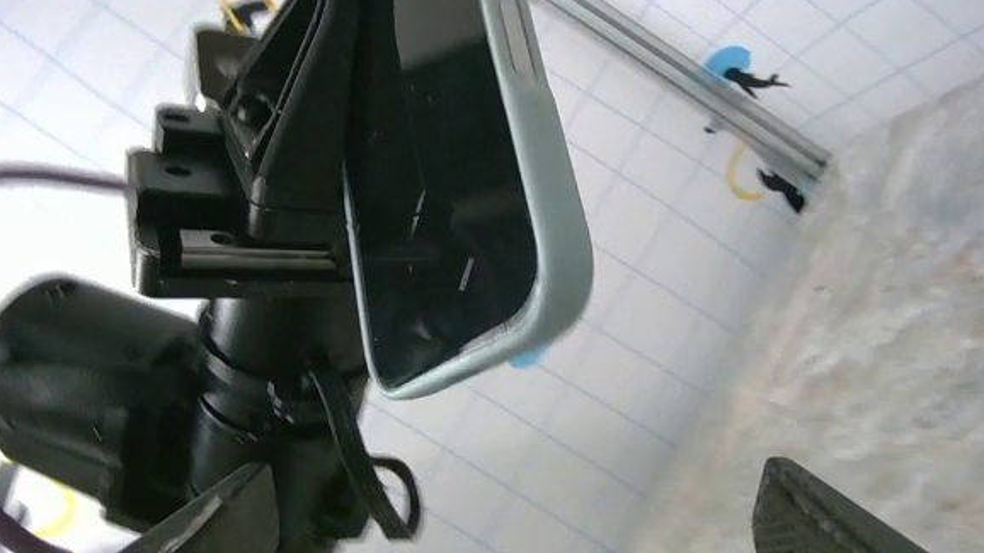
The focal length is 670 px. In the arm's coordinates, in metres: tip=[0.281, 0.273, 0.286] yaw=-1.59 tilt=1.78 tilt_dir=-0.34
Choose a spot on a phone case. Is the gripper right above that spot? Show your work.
Phone case: at (555, 303)
Where the gripper would land: below the image
Gap right in the image: about 0.025 m
Gap up in the image: about 0.009 m
Image right, in the arm's axes = (cos(yaw), sin(yaw)) = (cos(-1.59), sin(-1.59)) = (-0.019, -1.000)
Image up, in the arm's axes = (-sin(yaw), cos(yaw)) = (1.000, -0.019)
Move = gap right * image right + gap up * image up = 0.025 * (-0.019, -1.000) + 0.009 * (1.000, -0.019) = (0.009, -0.025) m
New position = tip + move = (0.281, 0.273) + (0.009, -0.025) = (0.290, 0.248) m
Length of the move = sqrt(0.009^2 + (-0.025)^2) = 0.027 m
Lined up (within 0.02 m)? 0.027 >= 0.02, so no
